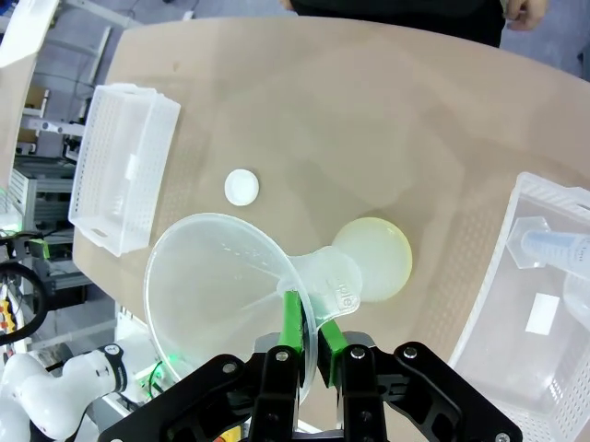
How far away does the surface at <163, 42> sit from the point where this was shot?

The estimated depth of the surface at <163, 42> from the camera is 56.2 cm.

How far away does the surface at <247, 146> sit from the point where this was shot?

The estimated depth of the surface at <247, 146> from the camera is 48.6 cm.

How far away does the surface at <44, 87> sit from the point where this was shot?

The estimated depth of the surface at <44, 87> from the camera is 233.0 cm.

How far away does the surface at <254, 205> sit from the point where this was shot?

The estimated depth of the surface at <254, 205> from the camera is 48.4 cm.

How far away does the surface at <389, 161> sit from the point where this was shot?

The estimated depth of the surface at <389, 161> from the camera is 40.3 cm.

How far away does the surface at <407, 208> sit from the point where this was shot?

The estimated depth of the surface at <407, 208> from the camera is 39.7 cm.

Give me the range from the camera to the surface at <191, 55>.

The camera's distance to the surface at <191, 55> comes out to 53.1 cm.

